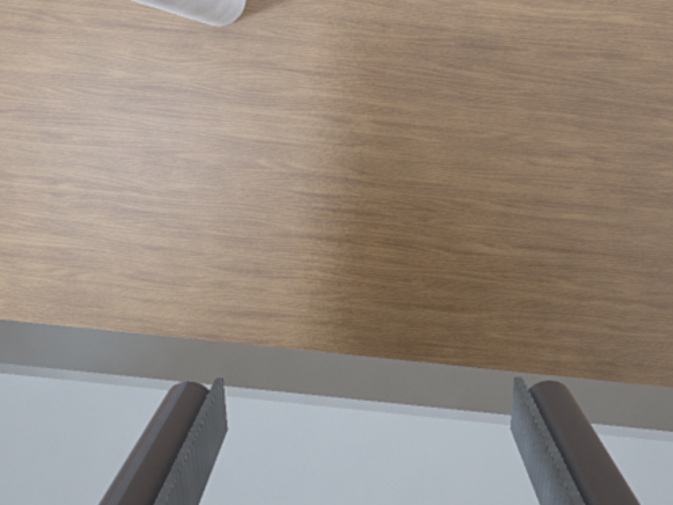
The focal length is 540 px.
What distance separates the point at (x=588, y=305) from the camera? The camera is 93.4 cm from the point at (x=588, y=305).
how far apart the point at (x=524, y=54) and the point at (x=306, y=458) Roughly 80.9 cm.
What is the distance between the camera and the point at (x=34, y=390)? Close to 16.7 cm.
